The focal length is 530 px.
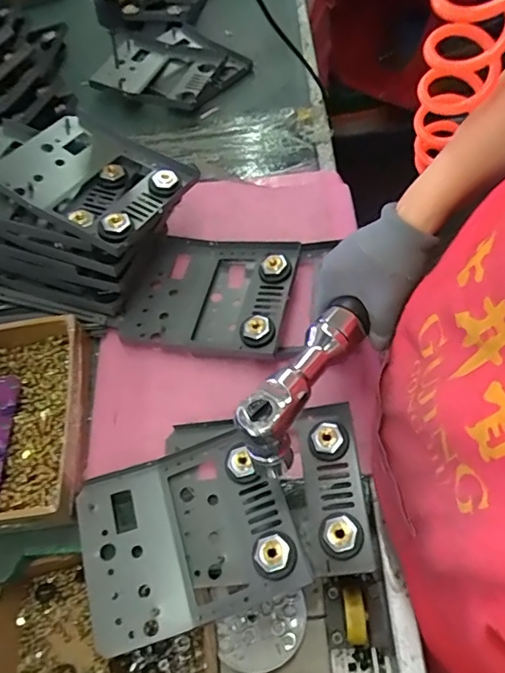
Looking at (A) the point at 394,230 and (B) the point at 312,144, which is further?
(B) the point at 312,144

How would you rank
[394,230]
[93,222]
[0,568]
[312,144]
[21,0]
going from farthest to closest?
1. [21,0]
2. [312,144]
3. [93,222]
4. [0,568]
5. [394,230]

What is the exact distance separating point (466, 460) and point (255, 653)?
34.9cm

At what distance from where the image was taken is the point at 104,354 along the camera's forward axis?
1.982 feet

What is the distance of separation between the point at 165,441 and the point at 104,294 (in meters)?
0.183

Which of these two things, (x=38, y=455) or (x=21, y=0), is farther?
(x=21, y=0)

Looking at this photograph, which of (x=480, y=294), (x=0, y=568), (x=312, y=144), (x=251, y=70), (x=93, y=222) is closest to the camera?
(x=480, y=294)

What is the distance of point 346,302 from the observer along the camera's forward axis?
0.432 m

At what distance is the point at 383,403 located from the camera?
15.55 inches

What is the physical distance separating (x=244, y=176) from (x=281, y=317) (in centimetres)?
26.0

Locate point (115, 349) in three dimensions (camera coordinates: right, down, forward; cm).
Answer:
(-15.7, 1.5, 60.3)

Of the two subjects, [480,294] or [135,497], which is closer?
[480,294]

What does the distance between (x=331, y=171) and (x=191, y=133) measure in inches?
8.87

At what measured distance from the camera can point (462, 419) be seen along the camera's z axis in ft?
0.907

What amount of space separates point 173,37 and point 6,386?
65.7 cm

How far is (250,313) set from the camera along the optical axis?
0.577m

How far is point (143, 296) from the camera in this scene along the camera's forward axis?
24.28 inches

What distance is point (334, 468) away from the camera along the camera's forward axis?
49.1 centimetres

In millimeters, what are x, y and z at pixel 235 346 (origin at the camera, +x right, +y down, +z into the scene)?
(-19, 11, 575)

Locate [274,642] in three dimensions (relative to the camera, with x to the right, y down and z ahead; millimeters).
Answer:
(22, 298, 512)

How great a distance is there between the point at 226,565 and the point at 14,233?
404 mm

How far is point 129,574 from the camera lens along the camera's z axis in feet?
1.519

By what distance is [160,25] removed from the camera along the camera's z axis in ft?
2.924
